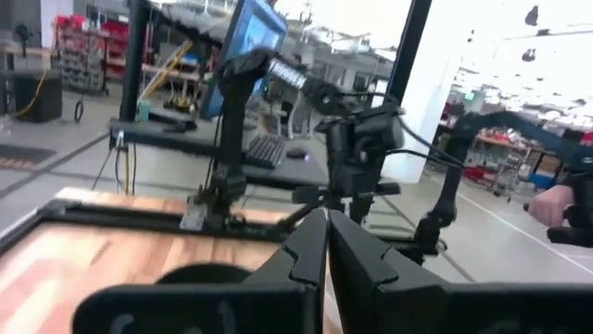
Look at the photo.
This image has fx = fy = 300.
Between the spot at pixel (x=510, y=173) and the spot at pixel (x=536, y=254), the one more in the foreground is the spot at pixel (x=536, y=254).
The photo places the spot at pixel (x=353, y=206) at a depth of 1.8 feet.
The Euclidean distance from the spot at pixel (x=499, y=172) to the spot at pixel (x=353, y=206) measures 18.6 feet.
